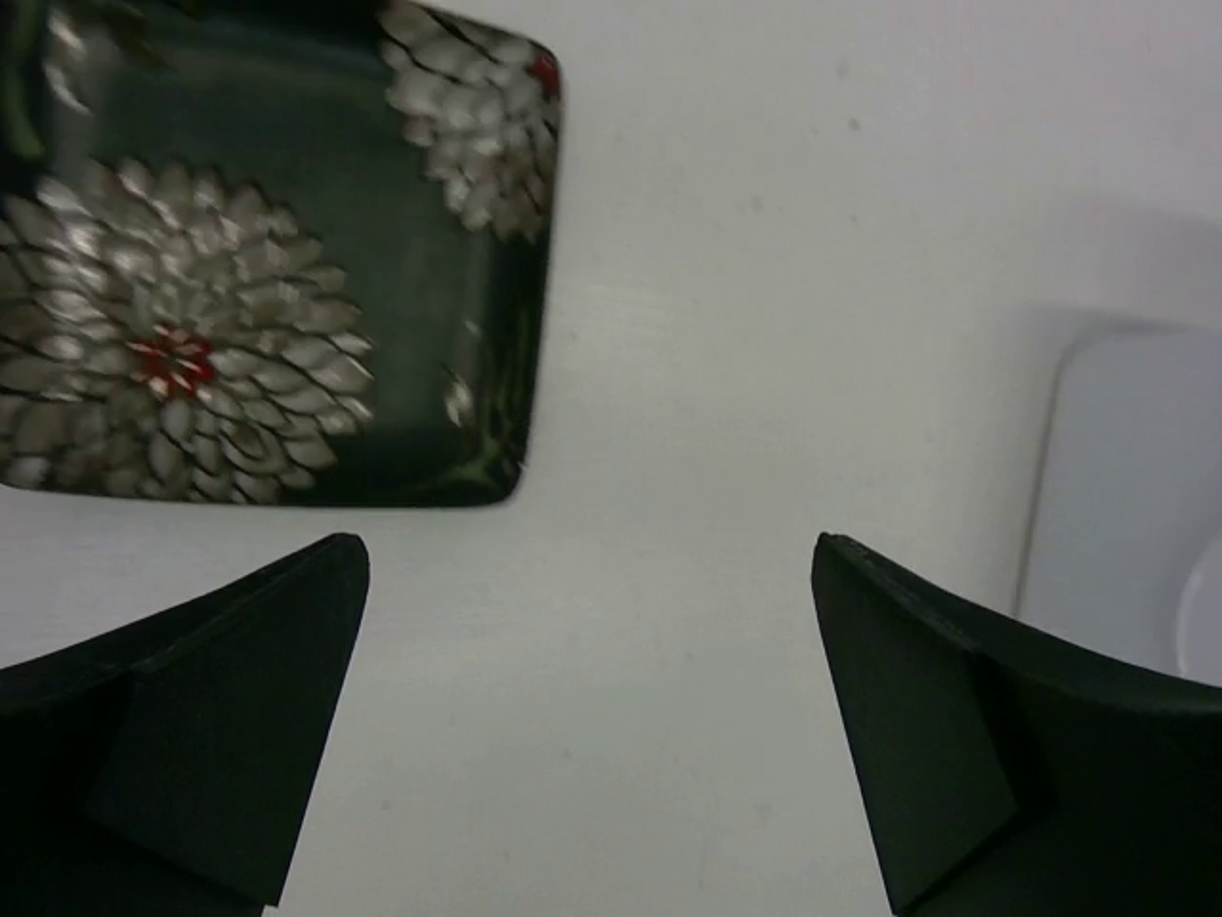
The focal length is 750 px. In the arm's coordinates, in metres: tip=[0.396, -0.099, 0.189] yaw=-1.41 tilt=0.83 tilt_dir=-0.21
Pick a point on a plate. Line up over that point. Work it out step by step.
Plate: at (277, 220)
Spot straight below the gripper: (451, 461)
Gap right in the picture ≈ -0.061 m
Gap up in the picture ≈ 0.094 m
Picture right, in the arm's axes = (cos(yaw), sin(yaw)) = (cos(-1.41), sin(-1.41)) = (0.160, -0.987)
Picture up, in the arm's axes = (-sin(yaw), cos(yaw)) = (0.987, 0.160)
Move = gap right * picture right + gap up * picture up = -0.061 * (0.160, -0.987) + 0.094 * (0.987, 0.160) = (0.083, 0.075) m
Target = tip + move = (0.396, -0.099) + (0.083, 0.075) = (0.479, -0.024) m
Length of the move = sqrt(0.083^2 + 0.075^2) = 0.112 m
Lined up already (within 0.02 m)? 0.112 >= 0.02, so no
